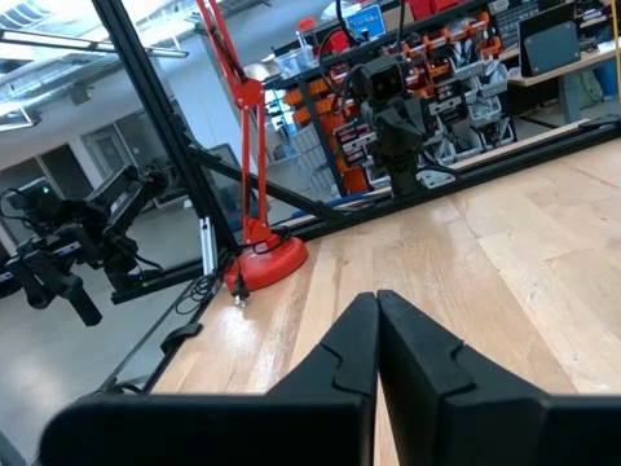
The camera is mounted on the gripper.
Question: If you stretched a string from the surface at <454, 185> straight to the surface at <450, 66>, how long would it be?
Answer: Approx. 1833 millimetres.

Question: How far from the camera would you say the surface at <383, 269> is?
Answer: Approx. 559 millimetres.

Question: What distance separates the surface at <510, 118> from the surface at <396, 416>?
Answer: Approx. 2572 millimetres.

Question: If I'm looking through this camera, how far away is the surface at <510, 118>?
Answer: Approx. 2295 millimetres.

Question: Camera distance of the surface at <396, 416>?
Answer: Approx. 81 millimetres.

